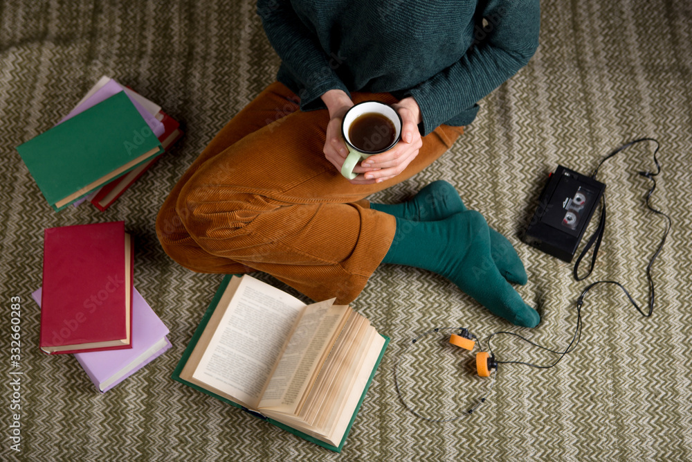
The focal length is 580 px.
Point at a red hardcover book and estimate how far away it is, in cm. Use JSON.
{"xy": [86, 288], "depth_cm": 99.8}
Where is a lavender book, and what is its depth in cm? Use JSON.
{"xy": [126, 358], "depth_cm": 100.1}
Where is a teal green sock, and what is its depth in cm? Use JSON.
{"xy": [461, 260], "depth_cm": 101.2}
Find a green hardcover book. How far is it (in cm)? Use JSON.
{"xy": [284, 360], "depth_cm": 96.1}
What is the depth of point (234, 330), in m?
0.985
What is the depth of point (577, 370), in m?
1.039
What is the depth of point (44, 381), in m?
1.040
